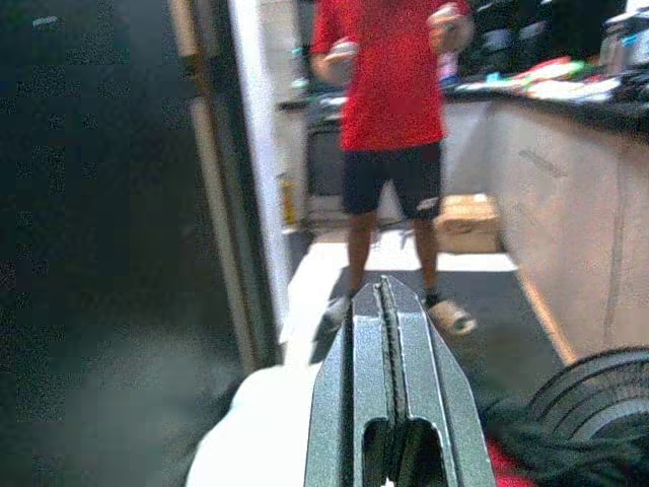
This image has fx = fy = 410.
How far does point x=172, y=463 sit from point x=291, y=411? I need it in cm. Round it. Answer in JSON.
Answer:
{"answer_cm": 12}
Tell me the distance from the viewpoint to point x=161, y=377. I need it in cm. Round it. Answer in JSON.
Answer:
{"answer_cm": 35}
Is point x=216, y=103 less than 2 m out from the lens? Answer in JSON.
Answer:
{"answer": true}
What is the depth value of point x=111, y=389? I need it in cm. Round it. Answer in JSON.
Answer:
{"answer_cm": 29}
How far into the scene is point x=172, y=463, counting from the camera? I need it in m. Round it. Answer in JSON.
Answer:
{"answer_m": 0.36}
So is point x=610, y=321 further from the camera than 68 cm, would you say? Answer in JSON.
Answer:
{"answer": true}
